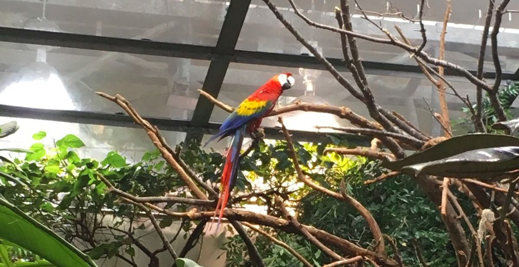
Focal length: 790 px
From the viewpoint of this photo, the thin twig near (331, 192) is 3643mm away.
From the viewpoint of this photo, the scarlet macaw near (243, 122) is 4200mm away.
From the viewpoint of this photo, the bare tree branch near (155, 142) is 3891mm away.
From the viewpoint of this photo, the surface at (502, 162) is 2349mm away.
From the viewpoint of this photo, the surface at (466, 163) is 2356mm away.
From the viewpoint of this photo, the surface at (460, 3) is 5441mm away.
